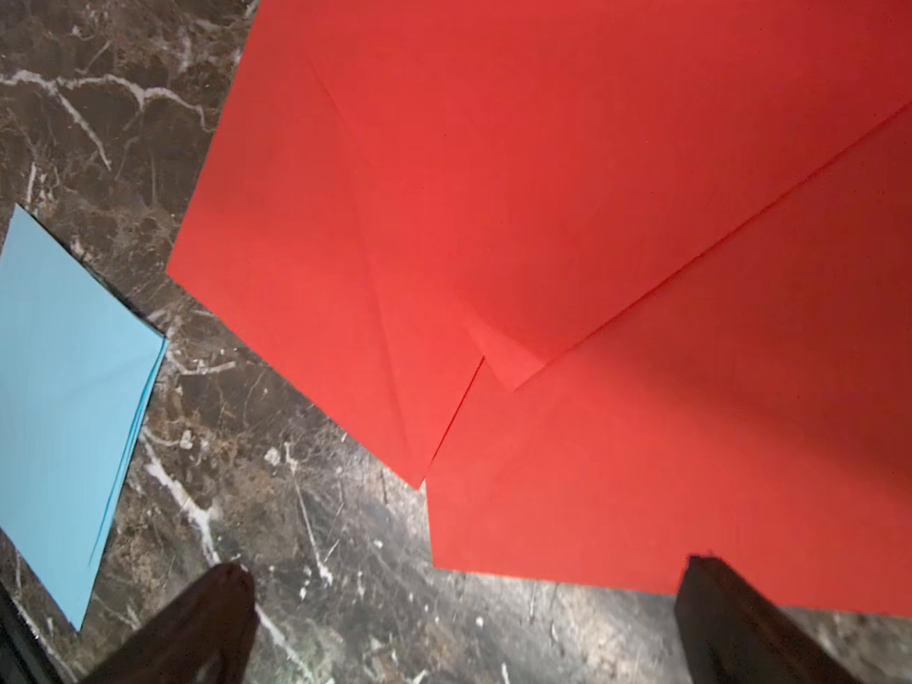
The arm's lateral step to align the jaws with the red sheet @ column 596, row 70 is 4.6 cm to the right.
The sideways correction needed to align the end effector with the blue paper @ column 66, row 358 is 25.9 cm to the left.
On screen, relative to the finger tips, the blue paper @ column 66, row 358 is higher.
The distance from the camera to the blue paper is 30.1 cm.
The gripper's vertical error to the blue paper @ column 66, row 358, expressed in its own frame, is 6.9 cm down.
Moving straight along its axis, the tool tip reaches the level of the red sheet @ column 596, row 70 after 12.8 cm.
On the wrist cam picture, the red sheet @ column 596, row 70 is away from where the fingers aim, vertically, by 8.7 cm up.
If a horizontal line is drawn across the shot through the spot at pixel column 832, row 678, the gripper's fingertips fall above it.
